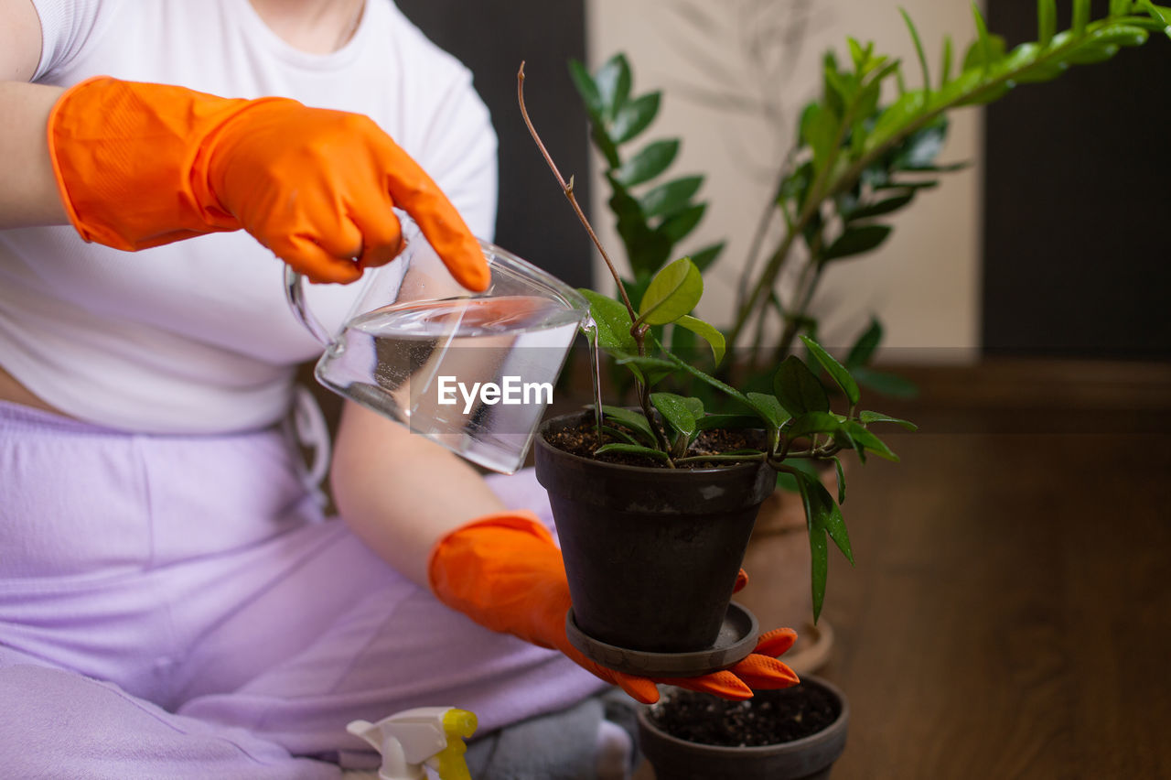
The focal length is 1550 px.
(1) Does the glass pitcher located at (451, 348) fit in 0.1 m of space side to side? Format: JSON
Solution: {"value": false}
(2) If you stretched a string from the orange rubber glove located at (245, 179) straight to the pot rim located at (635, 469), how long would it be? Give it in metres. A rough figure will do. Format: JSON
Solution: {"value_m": 0.27}
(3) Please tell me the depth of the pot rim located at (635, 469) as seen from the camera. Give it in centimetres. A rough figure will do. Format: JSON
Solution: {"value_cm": 84}
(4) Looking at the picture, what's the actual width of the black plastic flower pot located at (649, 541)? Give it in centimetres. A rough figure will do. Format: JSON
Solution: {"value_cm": 14}
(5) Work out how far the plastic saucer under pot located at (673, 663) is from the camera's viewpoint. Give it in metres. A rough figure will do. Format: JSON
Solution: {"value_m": 0.89}
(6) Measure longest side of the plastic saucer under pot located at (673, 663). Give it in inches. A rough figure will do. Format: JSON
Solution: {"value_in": 4}
